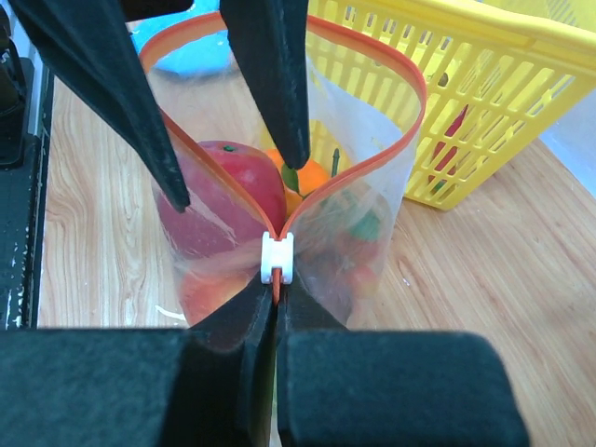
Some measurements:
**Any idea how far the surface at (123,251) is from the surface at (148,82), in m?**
The straight-line distance between the surface at (123,251) and the surface at (148,82) is 0.301 m.

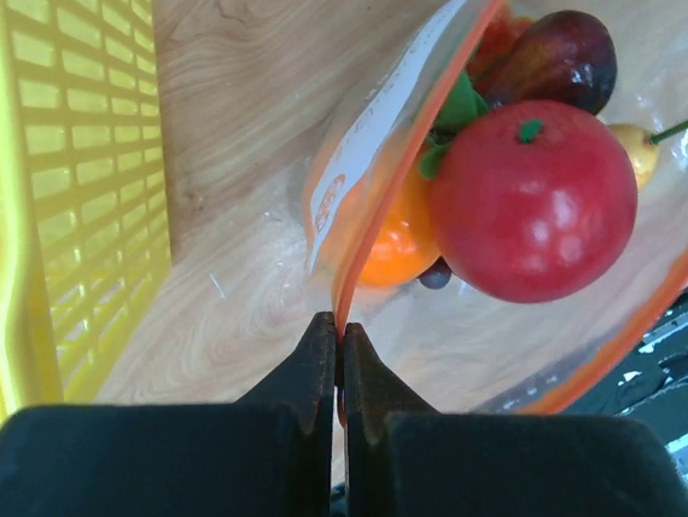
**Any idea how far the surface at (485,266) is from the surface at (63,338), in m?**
The straight-line distance between the surface at (485,266) and the surface at (63,338) is 0.163 m.

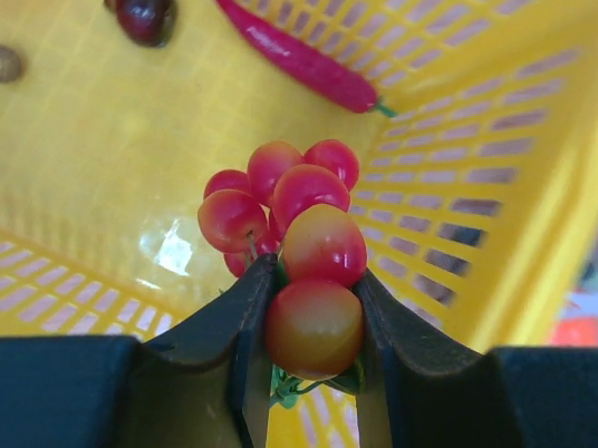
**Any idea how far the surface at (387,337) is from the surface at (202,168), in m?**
The straight-line distance between the surface at (387,337) and the surface at (202,168) is 0.317 m.

